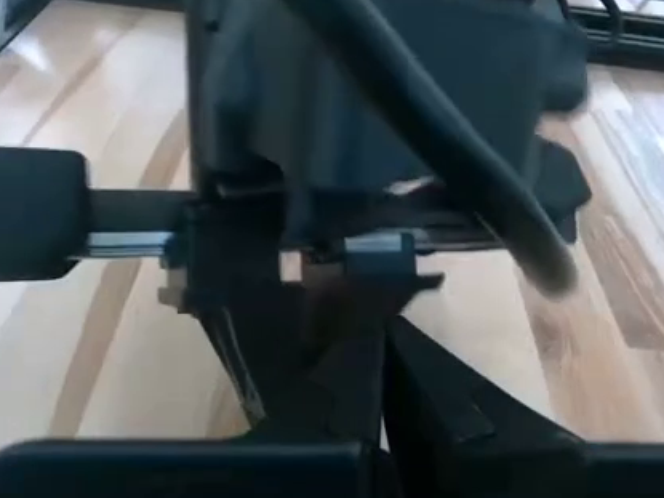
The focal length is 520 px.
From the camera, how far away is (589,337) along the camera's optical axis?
0.23 metres

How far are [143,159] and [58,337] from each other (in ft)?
0.38

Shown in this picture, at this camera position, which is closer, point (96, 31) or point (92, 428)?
point (92, 428)

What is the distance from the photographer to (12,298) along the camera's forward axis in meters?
0.21

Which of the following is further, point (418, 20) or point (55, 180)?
point (55, 180)

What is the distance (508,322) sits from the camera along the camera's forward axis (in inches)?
9.26

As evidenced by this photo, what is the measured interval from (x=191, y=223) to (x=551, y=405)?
16.0cm

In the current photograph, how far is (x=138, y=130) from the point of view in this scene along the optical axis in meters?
0.30

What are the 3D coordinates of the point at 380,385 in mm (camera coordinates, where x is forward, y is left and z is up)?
(77, -7, -20)

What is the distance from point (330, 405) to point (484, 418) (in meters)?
0.02

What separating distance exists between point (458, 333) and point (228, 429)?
0.10m

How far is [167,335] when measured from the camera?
8.31 inches

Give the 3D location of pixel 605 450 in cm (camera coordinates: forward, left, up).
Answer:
(3.6, -1.9, -1.4)

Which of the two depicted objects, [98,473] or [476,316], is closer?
[98,473]

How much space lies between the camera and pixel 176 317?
8.55 inches

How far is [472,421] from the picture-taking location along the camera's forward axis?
0.205ft

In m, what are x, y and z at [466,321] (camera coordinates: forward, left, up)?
(0.233, -0.060, -0.032)

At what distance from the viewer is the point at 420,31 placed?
8.3cm

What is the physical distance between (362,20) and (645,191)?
306 mm

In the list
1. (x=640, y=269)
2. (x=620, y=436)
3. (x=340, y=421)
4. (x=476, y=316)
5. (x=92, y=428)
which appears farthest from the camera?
(x=640, y=269)

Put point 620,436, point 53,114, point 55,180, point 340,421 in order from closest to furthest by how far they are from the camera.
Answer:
point 340,421 → point 55,180 → point 620,436 → point 53,114

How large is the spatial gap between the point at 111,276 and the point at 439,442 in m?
0.20

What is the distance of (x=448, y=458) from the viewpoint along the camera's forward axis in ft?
0.20
